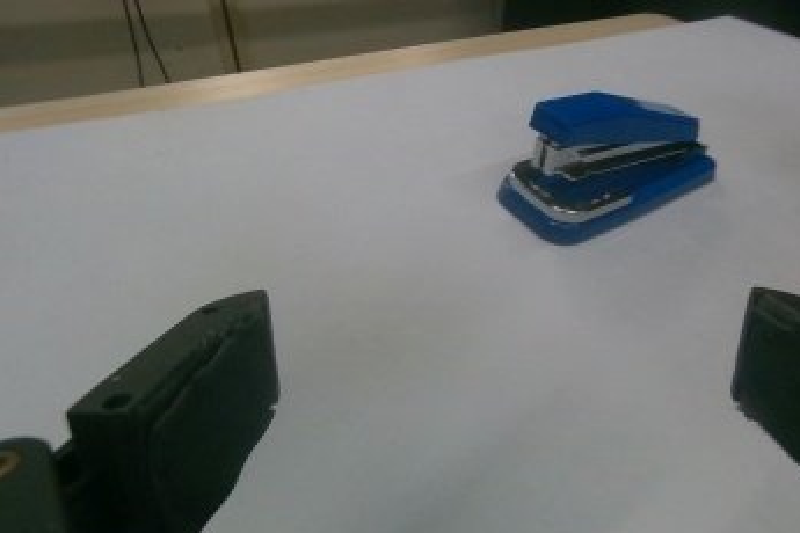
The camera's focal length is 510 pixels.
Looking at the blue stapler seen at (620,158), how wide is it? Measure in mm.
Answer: About 67 millimetres.
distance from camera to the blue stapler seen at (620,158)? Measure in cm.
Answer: Somewhere near 26.5 centimetres.
